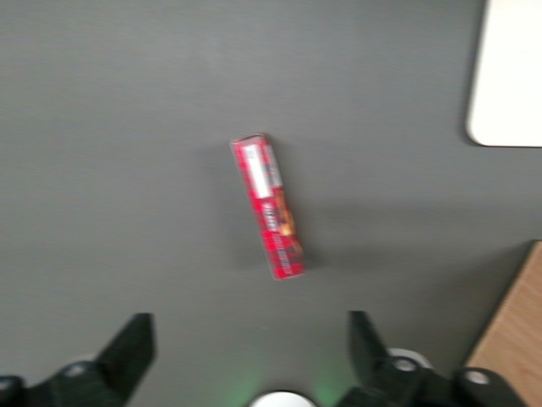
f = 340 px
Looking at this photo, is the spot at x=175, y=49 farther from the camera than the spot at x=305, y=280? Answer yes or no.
No.

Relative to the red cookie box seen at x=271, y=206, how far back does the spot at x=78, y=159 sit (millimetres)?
Approximately 106 millimeters.

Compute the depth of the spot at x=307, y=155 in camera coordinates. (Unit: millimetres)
Approximately 546 millimeters.

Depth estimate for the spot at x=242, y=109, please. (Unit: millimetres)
Approximately 533 millimeters.

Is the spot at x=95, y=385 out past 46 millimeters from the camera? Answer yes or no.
Yes.

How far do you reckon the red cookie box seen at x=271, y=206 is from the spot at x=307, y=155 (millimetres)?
Approximately 131 millimeters.

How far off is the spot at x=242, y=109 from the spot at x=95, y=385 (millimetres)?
Approximately 482 millimeters.

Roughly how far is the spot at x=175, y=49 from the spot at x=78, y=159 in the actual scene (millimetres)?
Approximately 248 millimeters.

